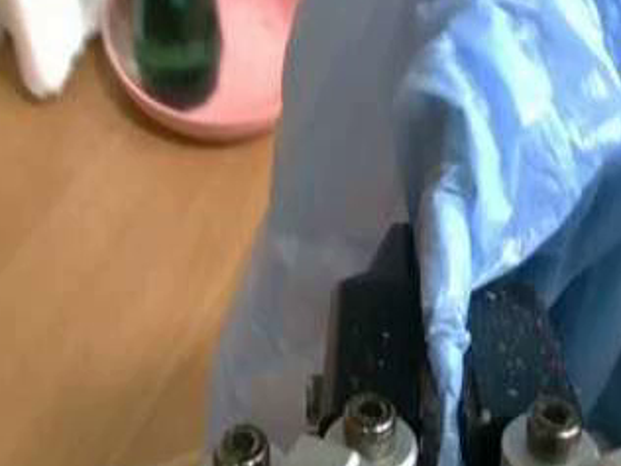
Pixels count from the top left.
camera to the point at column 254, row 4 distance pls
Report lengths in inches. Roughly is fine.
Measured from the camera, the point at column 254, row 4 is 26 inches away.
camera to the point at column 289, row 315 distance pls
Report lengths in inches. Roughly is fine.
Measured from the camera, the point at column 289, row 315 is 6 inches away.
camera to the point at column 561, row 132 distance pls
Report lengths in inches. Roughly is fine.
Measured from the camera, the point at column 561, row 132 is 4 inches away.
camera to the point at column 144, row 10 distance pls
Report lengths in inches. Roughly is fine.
Measured from the camera, the point at column 144, row 10 is 22 inches away.
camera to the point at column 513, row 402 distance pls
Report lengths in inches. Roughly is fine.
Measured from the camera, the point at column 513, row 402 is 4 inches away.
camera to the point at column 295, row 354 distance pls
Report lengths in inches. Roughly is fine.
Measured from the camera, the point at column 295, row 354 is 6 inches away.
